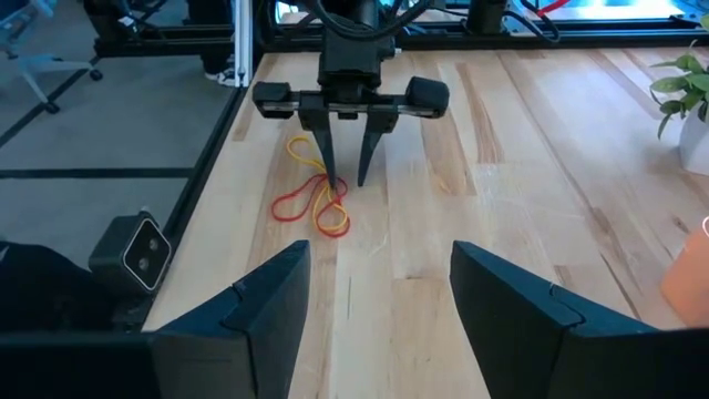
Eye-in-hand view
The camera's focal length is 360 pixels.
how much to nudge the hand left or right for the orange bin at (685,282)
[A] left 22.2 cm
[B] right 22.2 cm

B

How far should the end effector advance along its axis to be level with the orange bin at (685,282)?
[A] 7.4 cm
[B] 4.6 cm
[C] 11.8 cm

C

